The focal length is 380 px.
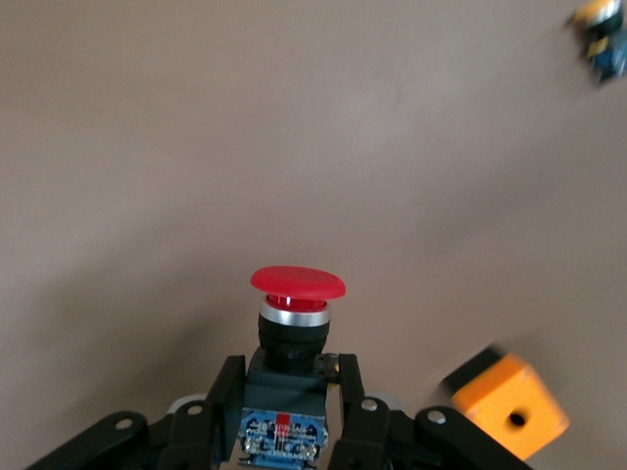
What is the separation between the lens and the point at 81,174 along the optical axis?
37.5 cm

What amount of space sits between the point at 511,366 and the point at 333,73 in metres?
0.342

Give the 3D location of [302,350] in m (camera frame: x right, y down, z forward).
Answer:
(-0.005, 0.046, 0.153)

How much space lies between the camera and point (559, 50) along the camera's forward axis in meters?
0.390

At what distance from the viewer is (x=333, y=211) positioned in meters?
0.394

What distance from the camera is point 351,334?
408mm

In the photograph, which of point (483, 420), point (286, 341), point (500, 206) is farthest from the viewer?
point (500, 206)

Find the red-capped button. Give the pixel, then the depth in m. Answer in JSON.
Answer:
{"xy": [297, 284], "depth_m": 0.152}

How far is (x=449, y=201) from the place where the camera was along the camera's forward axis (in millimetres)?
400

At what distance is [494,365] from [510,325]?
0.179 feet

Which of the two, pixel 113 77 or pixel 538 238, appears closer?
pixel 113 77

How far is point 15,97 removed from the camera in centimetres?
36.5

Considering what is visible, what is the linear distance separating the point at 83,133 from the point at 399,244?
0.337 meters

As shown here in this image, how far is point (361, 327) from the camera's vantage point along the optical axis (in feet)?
1.337

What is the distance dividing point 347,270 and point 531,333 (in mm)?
221

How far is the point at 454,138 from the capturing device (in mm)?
393

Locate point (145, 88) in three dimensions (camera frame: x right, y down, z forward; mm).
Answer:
(-168, -146, 371)

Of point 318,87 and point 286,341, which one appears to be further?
point 318,87
